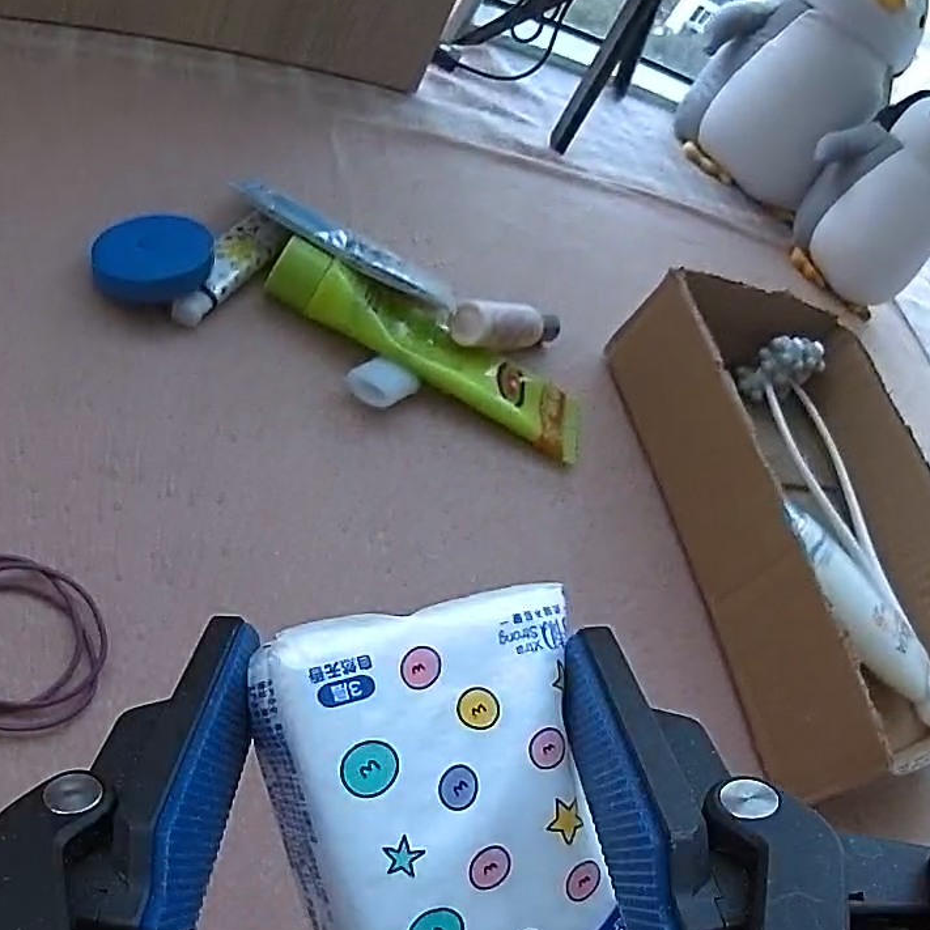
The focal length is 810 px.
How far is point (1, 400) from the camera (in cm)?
25.4
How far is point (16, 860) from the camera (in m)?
0.064
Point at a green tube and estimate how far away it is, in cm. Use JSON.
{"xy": [323, 288], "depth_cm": 32.5}
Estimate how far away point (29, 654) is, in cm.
21.1
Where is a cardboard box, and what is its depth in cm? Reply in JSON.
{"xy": [832, 731], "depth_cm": 27.0}
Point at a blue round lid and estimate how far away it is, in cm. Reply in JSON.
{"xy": [148, 258], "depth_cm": 29.7}
